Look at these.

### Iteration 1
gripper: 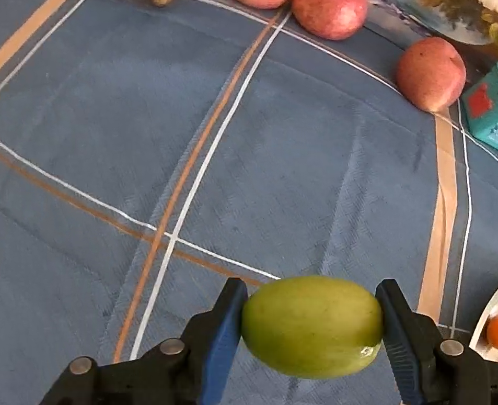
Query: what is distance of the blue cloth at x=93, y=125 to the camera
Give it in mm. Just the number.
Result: 209
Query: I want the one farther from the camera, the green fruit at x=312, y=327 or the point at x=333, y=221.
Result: point at x=333, y=221

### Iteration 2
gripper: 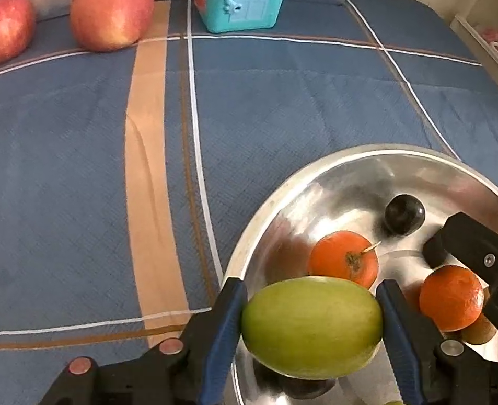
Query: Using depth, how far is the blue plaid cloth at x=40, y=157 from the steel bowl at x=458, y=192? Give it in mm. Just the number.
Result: 281
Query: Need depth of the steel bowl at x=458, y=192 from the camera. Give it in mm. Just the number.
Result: 185
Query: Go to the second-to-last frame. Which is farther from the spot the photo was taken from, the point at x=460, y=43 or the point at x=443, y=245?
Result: point at x=460, y=43
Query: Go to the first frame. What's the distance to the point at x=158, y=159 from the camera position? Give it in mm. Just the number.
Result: 213
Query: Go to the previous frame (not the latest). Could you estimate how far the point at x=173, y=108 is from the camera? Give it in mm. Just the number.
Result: 228
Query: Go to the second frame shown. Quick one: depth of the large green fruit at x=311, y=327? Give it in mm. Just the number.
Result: 91
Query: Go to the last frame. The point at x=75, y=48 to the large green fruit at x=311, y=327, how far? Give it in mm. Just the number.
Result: 285
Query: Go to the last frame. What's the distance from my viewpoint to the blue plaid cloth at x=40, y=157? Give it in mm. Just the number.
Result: 178
